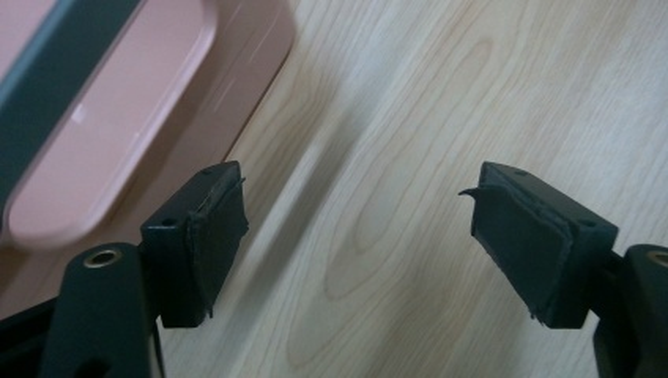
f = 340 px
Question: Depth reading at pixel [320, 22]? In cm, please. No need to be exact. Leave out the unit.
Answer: 17

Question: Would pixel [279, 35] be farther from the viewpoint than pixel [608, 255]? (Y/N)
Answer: Y.

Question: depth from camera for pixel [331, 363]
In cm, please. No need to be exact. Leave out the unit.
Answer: 13

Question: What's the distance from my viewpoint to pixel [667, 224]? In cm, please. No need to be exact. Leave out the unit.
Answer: 12

